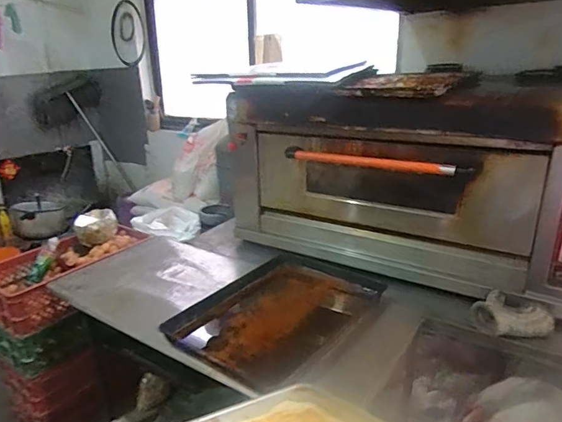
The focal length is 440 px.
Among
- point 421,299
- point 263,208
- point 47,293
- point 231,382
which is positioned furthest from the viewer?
point 263,208

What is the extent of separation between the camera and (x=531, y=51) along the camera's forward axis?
2.014 metres

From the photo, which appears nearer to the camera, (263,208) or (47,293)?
(47,293)

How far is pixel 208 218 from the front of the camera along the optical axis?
7.183 ft

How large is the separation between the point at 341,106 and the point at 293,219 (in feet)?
1.828

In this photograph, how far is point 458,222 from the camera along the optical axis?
143.9 centimetres

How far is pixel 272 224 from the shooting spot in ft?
6.053

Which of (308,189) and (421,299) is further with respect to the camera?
(308,189)

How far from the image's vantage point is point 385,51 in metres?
2.575

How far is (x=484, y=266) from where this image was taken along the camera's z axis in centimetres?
143.0

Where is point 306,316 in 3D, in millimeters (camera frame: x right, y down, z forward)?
(72, 310, 1297)

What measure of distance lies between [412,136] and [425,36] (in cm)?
93.4

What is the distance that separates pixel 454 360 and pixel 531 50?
136.9cm

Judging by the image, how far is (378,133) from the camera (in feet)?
4.794

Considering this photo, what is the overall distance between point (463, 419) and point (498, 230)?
68.3 centimetres

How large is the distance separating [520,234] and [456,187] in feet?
0.719

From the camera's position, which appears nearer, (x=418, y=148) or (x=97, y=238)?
(x=418, y=148)

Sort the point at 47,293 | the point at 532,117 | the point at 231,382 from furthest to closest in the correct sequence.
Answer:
the point at 47,293 → the point at 532,117 → the point at 231,382

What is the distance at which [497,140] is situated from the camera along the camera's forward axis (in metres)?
1.290

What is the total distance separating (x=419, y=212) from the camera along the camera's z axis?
4.945ft

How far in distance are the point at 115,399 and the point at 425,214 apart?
1460 mm

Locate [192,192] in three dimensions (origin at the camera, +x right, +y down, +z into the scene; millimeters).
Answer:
(-581, -122, 2829)

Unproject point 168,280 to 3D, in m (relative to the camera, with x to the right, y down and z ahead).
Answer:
(-0.397, 0.245, 1.513)
